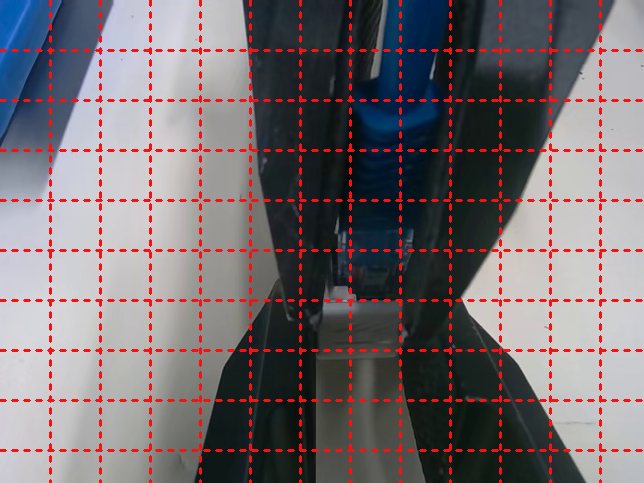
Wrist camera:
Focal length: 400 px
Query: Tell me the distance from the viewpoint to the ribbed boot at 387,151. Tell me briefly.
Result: Roughly 5.6 cm.
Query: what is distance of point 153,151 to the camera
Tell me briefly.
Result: 12.8 cm.
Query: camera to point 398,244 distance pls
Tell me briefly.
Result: 6.9 cm.
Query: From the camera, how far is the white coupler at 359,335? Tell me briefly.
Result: Roughly 7.9 cm.
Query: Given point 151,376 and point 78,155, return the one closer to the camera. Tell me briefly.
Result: Point 151,376, I think.
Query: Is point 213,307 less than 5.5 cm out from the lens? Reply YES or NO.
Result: NO
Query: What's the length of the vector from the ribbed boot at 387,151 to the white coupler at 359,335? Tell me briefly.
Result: It comes to 3.9 cm.
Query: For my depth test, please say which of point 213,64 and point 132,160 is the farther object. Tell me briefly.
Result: That would be point 213,64.
